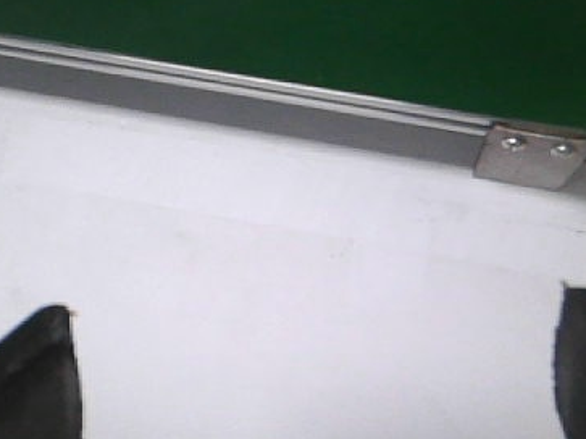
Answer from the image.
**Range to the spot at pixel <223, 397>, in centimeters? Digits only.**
31.9

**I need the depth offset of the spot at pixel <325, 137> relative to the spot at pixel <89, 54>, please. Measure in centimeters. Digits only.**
5.6

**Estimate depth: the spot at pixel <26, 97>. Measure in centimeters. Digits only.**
35.2

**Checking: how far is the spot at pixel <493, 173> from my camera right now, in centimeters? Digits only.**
30.7

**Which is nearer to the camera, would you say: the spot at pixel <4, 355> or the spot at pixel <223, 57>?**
spot at pixel <4, 355>

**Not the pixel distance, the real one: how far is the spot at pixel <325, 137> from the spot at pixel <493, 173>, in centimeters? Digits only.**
7.1

